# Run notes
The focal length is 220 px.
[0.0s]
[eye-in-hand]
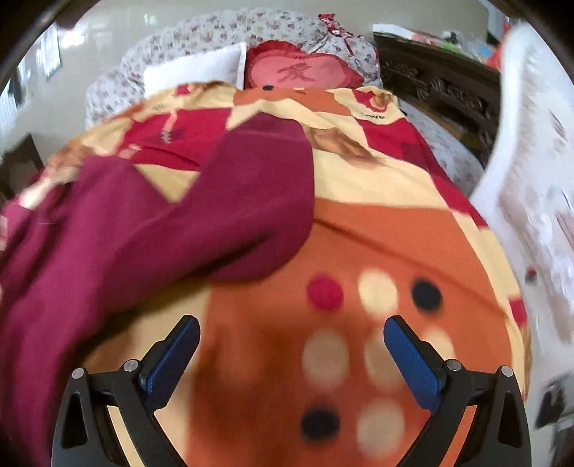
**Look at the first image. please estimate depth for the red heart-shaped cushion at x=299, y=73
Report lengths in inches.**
Close to 21.7 inches.

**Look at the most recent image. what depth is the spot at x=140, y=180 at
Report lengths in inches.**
About 6.9 inches.

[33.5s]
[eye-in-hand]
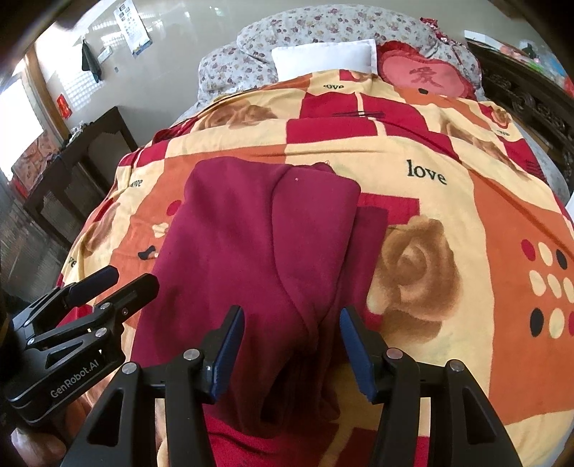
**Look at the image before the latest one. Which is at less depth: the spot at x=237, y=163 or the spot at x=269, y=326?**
The spot at x=269, y=326.

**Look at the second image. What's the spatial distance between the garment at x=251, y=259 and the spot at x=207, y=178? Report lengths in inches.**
That's roughly 4.9 inches.

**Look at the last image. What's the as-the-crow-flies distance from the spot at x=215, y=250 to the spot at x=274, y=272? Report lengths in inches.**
Roughly 2.3 inches.

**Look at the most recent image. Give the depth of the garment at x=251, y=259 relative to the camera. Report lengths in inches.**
Estimated at 6.4 inches.

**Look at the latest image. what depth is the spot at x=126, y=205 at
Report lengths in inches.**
It's 13.2 inches away.

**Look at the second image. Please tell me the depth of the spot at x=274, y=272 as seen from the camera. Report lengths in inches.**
The camera is 6.0 inches from the spot at x=274, y=272.

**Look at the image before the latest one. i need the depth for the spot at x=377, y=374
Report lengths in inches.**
About 4.9 inches from the camera.

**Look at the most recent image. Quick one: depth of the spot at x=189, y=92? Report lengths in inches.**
It's about 41.1 inches away.

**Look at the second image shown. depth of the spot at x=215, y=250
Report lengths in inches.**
Roughly 6.9 inches from the viewpoint.

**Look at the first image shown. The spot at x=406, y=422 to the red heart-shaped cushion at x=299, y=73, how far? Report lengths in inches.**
~33.3 inches

